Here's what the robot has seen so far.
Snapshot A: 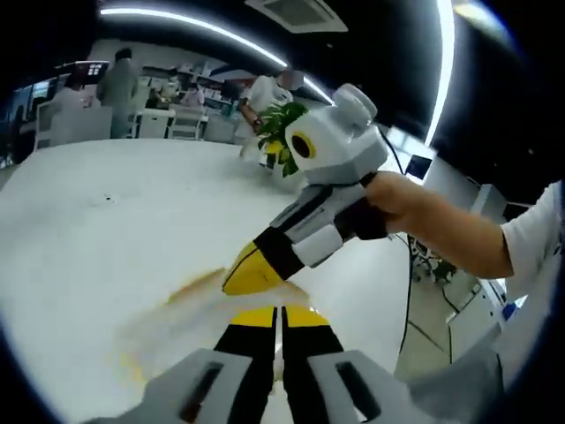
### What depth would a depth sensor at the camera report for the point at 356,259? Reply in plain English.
It's about 45 centimetres away.

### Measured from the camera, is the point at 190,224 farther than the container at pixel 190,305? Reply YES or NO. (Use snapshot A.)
YES.

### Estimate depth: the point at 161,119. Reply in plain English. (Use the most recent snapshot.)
Approximately 206 centimetres.

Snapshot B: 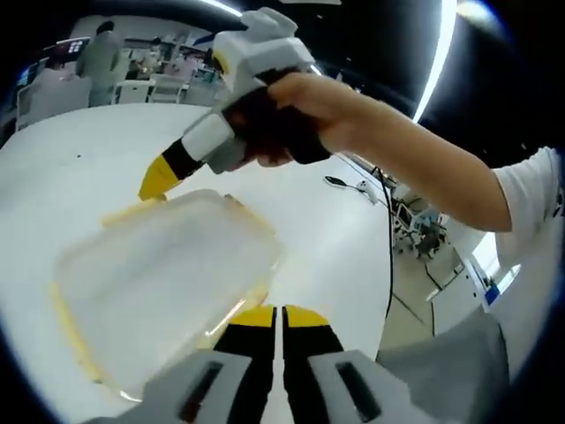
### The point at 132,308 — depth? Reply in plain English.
Depth: 11 centimetres.

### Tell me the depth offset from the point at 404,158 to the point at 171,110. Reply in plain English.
Around 51 centimetres deeper.

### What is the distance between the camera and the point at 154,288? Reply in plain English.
It's 14 centimetres away.

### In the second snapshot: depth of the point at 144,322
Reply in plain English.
Around 11 centimetres.

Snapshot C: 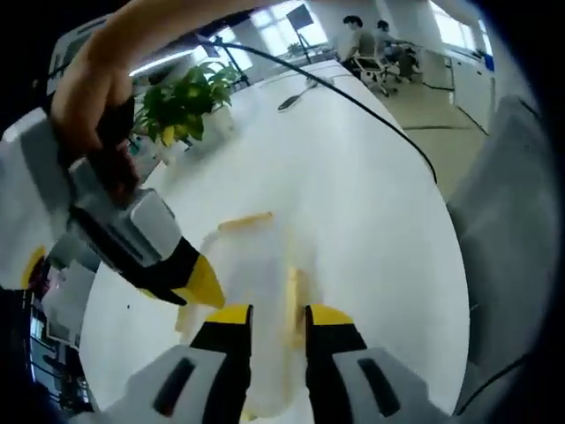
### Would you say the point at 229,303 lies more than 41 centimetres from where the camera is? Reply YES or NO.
NO.

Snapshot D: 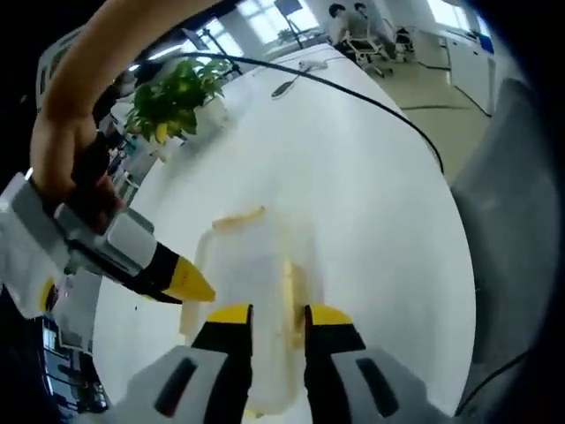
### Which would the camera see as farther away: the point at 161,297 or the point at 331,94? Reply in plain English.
Looks like the point at 331,94.

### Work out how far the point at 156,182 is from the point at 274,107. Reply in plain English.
My estimate is 57 centimetres.

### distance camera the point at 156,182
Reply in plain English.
It's 66 centimetres away.

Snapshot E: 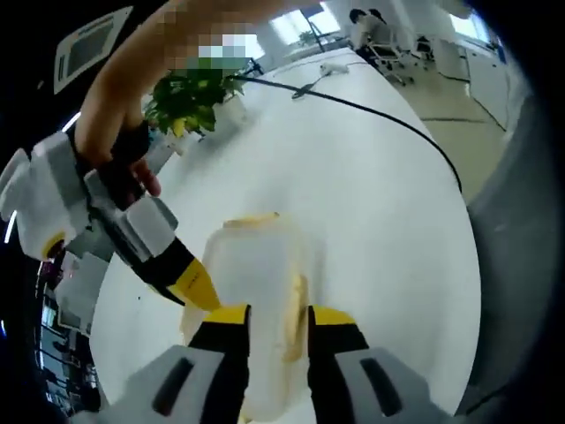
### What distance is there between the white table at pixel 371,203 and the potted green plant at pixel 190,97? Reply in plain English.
Estimated: 54 centimetres.

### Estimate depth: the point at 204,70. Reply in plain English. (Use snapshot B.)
308 centimetres from the camera.

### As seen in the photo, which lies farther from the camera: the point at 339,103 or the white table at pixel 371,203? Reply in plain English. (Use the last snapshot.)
The point at 339,103 is deeper.

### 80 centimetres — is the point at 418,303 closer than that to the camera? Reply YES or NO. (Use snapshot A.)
NO.

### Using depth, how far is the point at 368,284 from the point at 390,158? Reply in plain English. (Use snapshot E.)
I get 18 centimetres.

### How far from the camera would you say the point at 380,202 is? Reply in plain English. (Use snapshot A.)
Roughly 14 centimetres.

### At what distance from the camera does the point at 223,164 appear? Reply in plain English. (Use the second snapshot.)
About 12 centimetres.

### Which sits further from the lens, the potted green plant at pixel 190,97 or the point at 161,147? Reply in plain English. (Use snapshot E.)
That would be the point at 161,147.

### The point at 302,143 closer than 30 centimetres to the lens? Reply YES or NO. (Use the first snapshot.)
YES.

